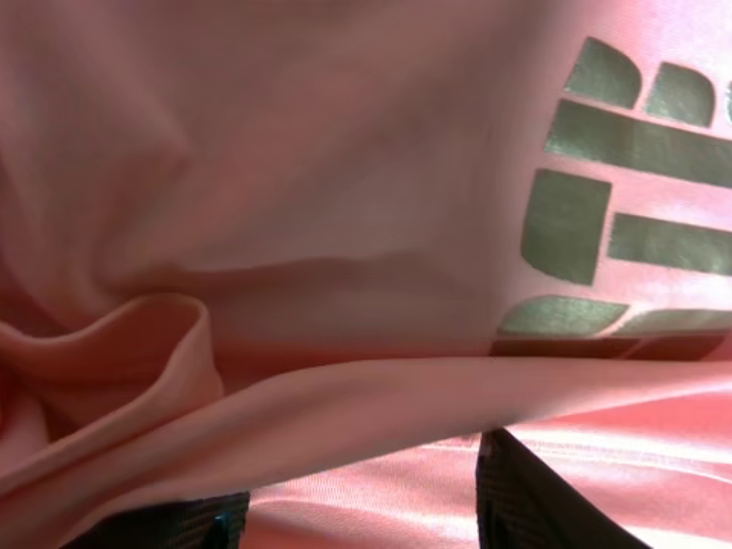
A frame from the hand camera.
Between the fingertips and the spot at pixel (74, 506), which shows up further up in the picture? the fingertips
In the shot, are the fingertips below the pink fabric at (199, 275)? yes
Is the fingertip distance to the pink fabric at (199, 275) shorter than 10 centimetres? yes
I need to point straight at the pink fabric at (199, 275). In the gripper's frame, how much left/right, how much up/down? left by 2.7 centimetres / up by 3.3 centimetres
